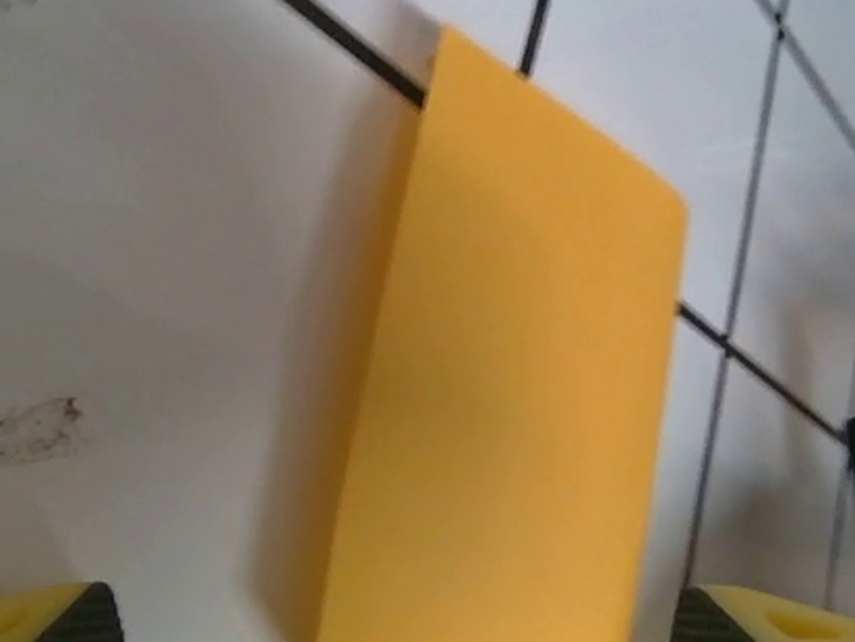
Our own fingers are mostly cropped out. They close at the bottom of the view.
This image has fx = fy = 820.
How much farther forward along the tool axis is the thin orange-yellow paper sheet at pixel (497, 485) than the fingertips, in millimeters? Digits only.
42

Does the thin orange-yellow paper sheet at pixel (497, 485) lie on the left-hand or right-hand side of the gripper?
right

